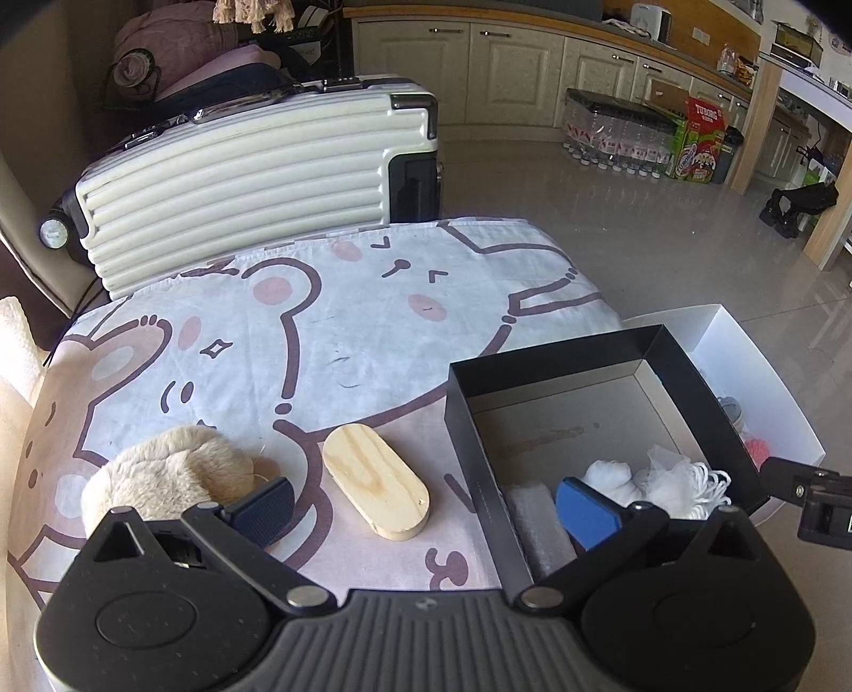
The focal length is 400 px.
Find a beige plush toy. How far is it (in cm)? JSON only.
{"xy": [171, 477], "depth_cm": 21.5}
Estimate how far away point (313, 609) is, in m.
0.058
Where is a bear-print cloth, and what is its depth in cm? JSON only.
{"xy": [330, 298], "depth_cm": 40.8}
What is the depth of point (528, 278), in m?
0.435
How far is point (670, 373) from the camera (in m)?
0.298
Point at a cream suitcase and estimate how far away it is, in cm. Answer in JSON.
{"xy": [256, 176], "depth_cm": 38.4}
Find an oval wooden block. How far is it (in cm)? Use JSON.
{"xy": [376, 482], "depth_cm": 26.3}
